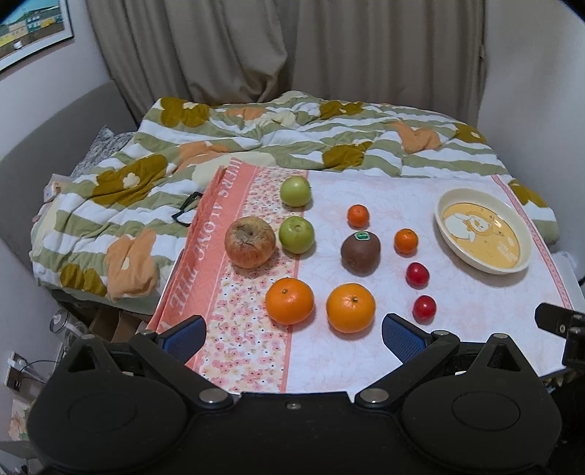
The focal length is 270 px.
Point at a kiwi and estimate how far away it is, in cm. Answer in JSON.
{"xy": [360, 249], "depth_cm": 35.9}
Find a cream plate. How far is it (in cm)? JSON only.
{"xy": [482, 228], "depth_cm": 40.6}
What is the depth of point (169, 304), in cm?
32.6
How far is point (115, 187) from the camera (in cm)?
84.8
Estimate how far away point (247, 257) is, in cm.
36.0
